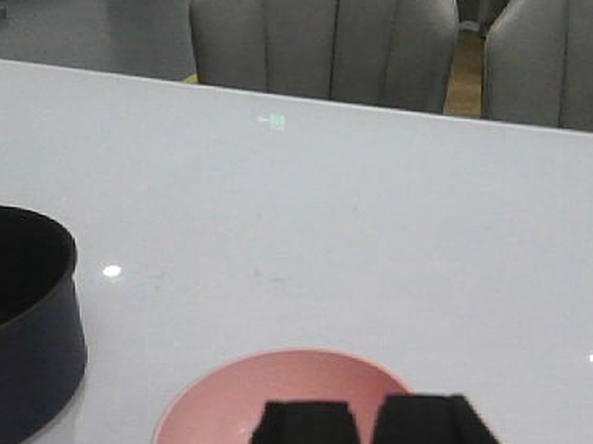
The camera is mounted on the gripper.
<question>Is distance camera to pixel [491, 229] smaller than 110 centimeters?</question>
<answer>Yes.</answer>
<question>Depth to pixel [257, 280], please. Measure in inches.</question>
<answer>It's roughly 23.9 inches from the lens.</answer>
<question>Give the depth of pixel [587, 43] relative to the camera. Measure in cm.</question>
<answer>The depth is 121.7 centimeters.</answer>
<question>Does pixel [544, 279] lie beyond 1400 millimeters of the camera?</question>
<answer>No.</answer>
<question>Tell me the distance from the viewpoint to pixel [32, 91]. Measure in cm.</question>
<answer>Estimated at 100.4 centimeters.</answer>
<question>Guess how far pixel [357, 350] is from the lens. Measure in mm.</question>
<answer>525 millimeters from the camera.</answer>
